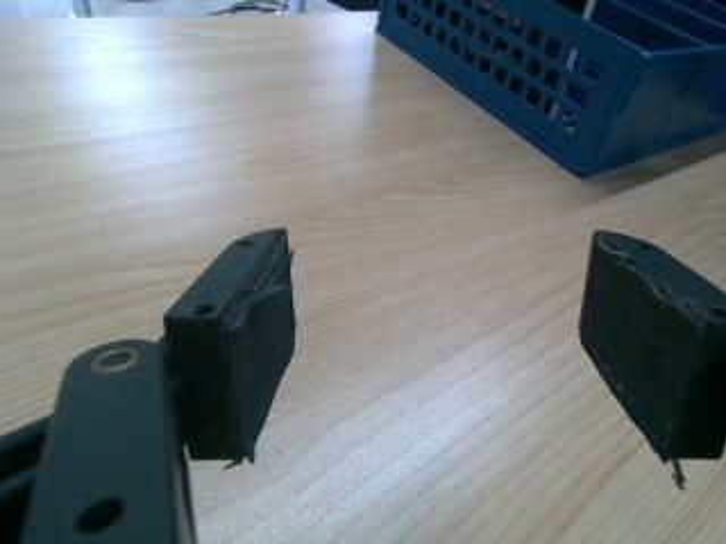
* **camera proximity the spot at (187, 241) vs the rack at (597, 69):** spot at (187, 241)
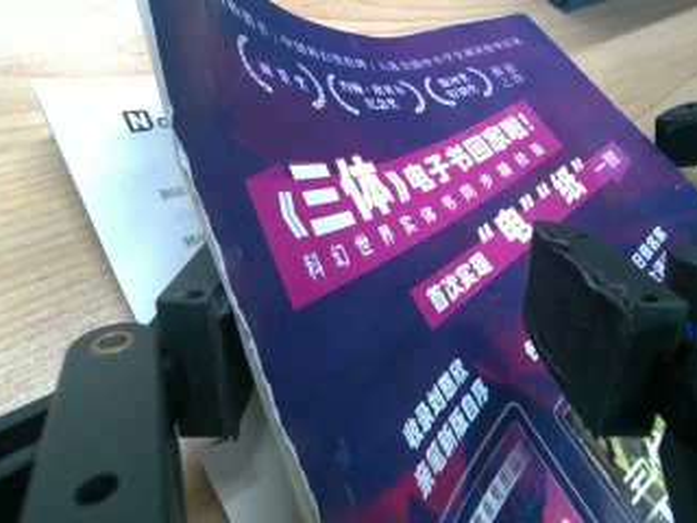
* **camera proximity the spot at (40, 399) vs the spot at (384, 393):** spot at (40, 399)
